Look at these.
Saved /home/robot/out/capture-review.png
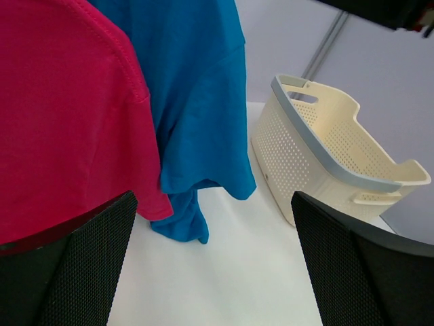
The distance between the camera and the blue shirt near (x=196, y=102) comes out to 27 centimeters.
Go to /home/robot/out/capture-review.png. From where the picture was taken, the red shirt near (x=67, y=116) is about 24 centimeters away.
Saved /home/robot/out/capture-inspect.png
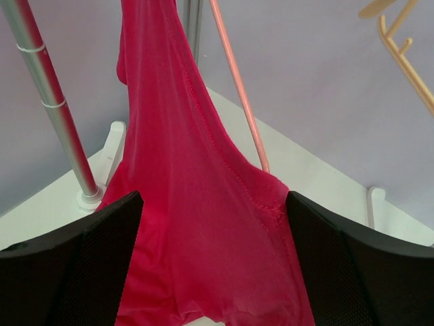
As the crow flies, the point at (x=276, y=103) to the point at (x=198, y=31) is 25 centimeters.
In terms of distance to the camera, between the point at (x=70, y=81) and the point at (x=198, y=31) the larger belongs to the point at (x=198, y=31).
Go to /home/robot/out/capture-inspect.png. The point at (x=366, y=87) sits 47 centimeters from the camera.
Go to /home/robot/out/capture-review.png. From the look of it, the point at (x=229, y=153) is 30 centimeters from the camera.
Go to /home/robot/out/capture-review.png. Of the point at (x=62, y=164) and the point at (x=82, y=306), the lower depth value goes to the point at (x=82, y=306).
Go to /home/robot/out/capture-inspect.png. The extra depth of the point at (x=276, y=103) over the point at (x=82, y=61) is 16 centimeters.
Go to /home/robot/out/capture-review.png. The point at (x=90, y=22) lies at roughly 20 centimeters from the camera.
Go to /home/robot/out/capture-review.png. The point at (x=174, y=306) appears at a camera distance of 38 centimeters.
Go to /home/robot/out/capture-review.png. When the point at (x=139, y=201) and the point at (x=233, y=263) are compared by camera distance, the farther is the point at (x=233, y=263).
